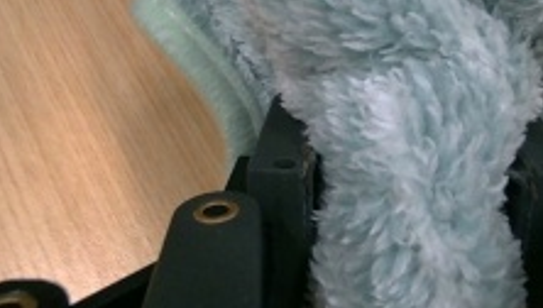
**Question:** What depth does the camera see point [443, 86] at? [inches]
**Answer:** about 3.0in

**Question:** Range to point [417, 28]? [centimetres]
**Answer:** about 7.5cm

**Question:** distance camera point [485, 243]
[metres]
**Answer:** about 0.074m

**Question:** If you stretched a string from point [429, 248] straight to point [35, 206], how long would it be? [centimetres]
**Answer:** about 9.1cm

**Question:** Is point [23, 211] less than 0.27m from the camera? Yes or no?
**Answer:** yes

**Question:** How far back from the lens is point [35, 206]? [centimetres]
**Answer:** about 12.7cm

